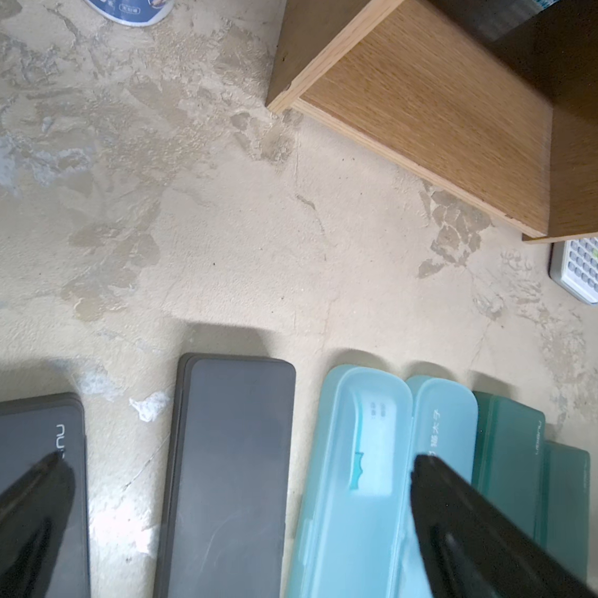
Compute the distance from the fingertips to the green case near <510, 424>. [mm] Just the number. Answer: 313
In this wrist-cam shot, is the teal case near <386, 420> on the left or the right side of the fingers? Answer: right
